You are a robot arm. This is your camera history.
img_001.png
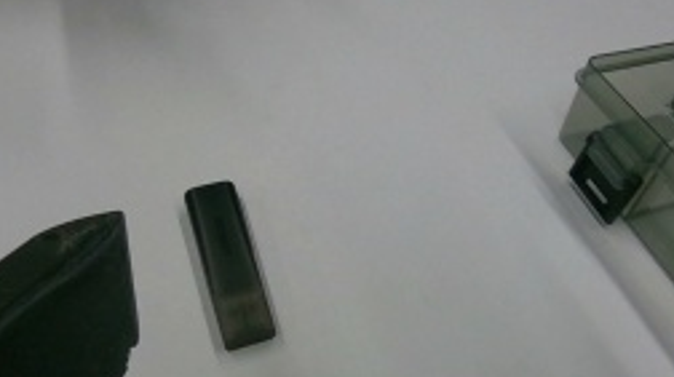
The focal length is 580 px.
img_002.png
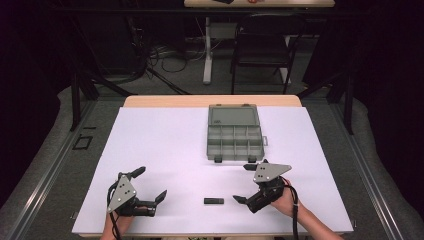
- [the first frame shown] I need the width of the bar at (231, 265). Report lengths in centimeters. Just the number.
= 1.7
